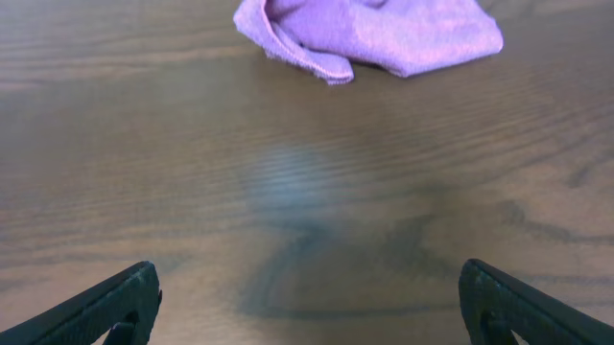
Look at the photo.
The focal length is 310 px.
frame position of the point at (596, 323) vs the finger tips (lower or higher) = lower
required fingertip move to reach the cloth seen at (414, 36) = right 8.7 cm, up 6.6 cm and forward 19.8 cm
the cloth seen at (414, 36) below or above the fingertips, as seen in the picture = above
